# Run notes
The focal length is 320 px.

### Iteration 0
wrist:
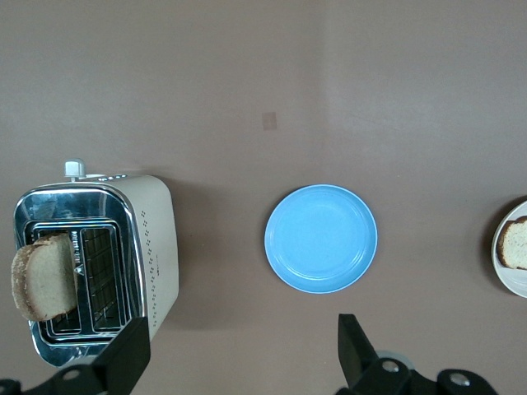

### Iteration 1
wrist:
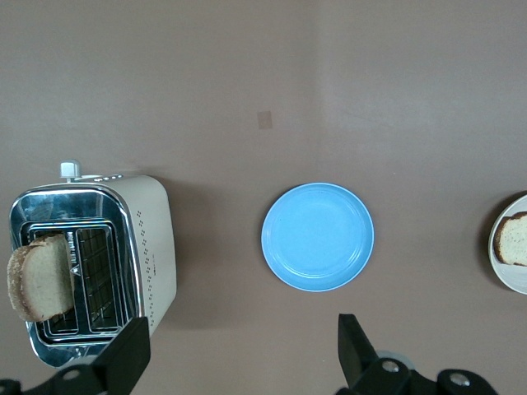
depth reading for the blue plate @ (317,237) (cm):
57.6
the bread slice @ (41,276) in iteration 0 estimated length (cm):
9.8
